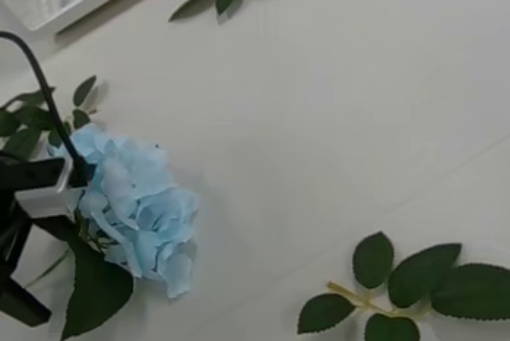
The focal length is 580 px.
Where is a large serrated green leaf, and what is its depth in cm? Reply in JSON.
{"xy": [415, 278], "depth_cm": 37.4}
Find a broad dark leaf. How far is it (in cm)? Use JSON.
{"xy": [469, 291], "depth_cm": 35.0}
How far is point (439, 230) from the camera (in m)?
0.398
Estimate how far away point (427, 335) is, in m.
0.356
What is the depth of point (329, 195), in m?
0.456
